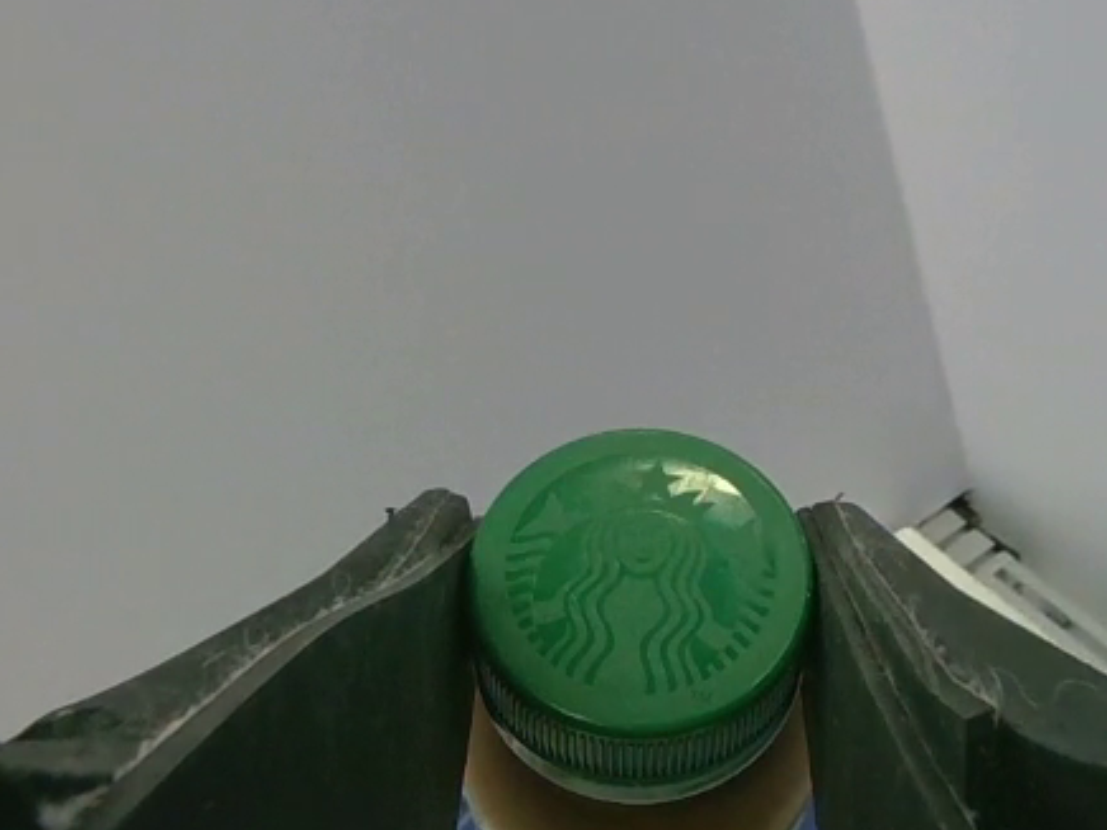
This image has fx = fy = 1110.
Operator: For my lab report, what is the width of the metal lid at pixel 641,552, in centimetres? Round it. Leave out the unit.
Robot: 4
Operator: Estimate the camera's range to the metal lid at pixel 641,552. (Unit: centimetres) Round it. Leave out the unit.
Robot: 12
